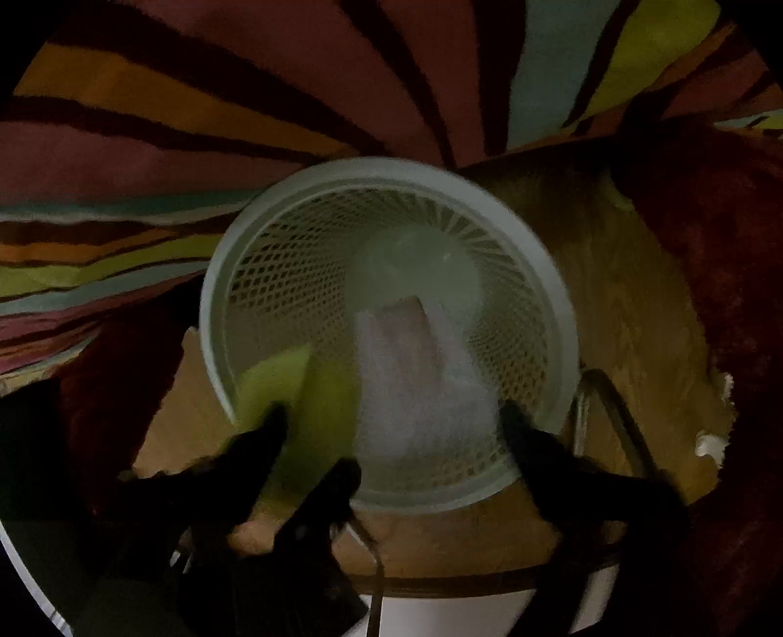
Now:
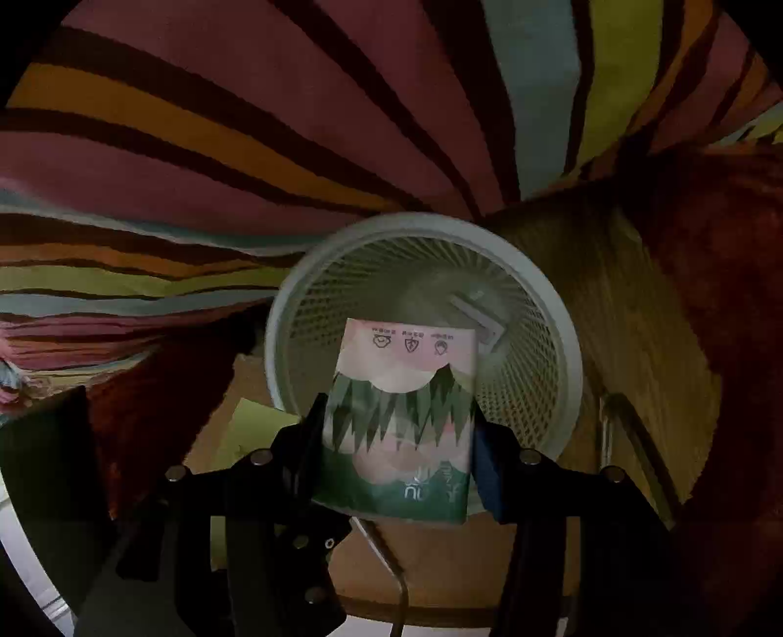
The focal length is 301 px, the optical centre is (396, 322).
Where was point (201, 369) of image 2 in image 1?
[145, 352]
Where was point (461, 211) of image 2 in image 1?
[433, 159]
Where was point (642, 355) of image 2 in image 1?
[622, 329]
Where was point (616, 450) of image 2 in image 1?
[591, 425]
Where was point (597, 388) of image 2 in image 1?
hidden
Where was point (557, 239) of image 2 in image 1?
[536, 200]
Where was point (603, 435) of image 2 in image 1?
[578, 410]
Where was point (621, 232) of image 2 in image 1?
[607, 199]
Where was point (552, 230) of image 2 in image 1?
[531, 189]
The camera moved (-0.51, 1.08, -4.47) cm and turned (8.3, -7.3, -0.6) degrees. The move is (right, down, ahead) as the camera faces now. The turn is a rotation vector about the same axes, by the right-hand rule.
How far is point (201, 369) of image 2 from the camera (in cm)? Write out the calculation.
Same point in image 1: (145, 352)
Lens distortion: too large to triangulate
Depth by eye ≈ 33.9 cm
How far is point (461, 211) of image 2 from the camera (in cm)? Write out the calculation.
Same point in image 1: (433, 159)
Lens distortion: too large to triangulate
Depth by eye ≈ 22.2 cm
